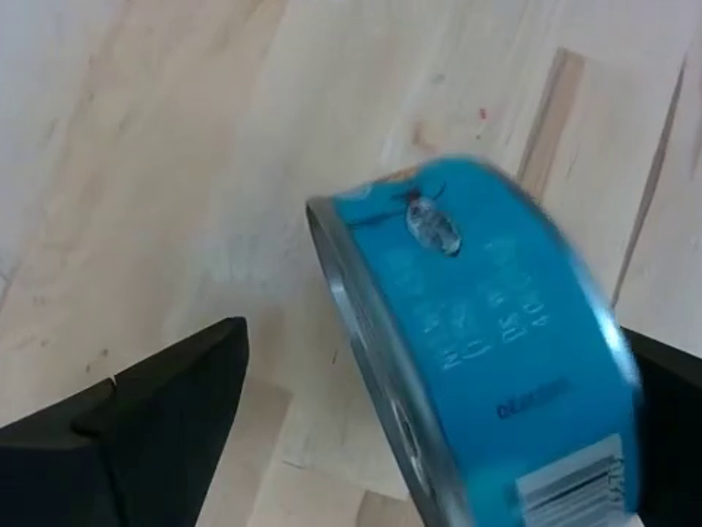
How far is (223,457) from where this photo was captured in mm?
142

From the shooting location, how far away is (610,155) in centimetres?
15.4

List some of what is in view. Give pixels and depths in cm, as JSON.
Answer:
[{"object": "blue can", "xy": [483, 344], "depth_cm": 6.5}]

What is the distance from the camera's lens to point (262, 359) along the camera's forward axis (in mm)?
144

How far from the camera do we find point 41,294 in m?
0.142

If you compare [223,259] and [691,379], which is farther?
[223,259]

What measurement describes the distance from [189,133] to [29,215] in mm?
52

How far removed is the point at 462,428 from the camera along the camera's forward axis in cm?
6.3

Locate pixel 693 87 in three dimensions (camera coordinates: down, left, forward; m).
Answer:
(-0.061, -0.118, 0.157)

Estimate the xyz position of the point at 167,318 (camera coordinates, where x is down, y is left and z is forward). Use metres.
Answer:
(0.016, 0.054, 0.143)

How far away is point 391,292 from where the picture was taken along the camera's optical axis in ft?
0.225

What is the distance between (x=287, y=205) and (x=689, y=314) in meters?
0.136

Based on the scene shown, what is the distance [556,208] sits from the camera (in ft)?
0.499

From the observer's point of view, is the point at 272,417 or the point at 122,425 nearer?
the point at 122,425

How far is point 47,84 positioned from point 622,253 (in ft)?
0.615

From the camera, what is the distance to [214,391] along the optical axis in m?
0.090

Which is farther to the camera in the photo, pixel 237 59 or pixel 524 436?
pixel 237 59

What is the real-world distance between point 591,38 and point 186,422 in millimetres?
168
